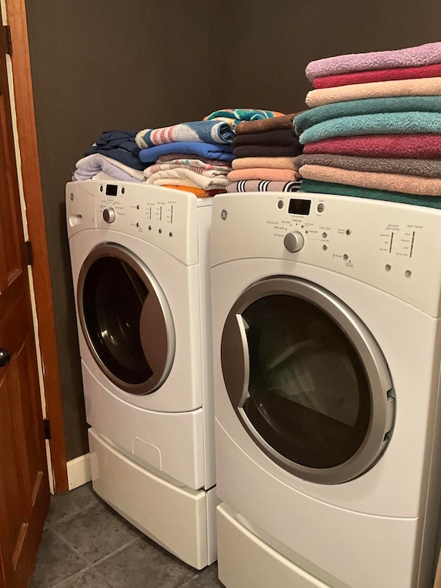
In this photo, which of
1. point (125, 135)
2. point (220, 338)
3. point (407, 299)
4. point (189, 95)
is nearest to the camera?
point (407, 299)

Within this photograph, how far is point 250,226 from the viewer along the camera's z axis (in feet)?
4.08

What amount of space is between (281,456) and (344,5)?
1401mm

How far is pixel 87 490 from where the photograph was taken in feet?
6.90

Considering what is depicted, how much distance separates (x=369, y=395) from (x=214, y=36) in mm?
1697

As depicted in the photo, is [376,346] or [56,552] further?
[56,552]

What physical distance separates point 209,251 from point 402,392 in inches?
24.4

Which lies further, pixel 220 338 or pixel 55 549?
pixel 55 549

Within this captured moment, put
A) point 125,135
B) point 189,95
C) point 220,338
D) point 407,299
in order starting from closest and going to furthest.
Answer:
point 407,299, point 220,338, point 125,135, point 189,95

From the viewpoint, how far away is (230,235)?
1.30 m

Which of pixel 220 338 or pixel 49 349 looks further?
pixel 49 349

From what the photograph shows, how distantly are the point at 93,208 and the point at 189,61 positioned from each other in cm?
88

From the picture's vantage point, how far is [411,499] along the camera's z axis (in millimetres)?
1075

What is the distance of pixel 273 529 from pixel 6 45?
159 cm

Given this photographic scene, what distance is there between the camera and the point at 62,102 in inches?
72.9

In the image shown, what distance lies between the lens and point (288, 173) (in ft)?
4.35

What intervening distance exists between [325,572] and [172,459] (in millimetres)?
528

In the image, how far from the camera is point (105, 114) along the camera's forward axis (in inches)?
77.2

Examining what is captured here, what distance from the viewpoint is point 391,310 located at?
102 centimetres

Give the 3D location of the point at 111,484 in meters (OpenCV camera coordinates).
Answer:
(-0.38, 0.66, 1.89)

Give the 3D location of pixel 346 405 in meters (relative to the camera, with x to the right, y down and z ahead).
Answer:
(0.27, 0.23, 1.15)

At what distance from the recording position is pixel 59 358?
2.00m

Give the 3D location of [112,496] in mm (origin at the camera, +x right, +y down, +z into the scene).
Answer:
(-375, 703, 1899)
